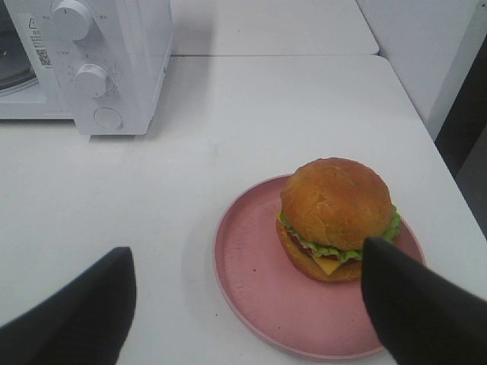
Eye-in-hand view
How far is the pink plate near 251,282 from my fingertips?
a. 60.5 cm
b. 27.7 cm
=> b.
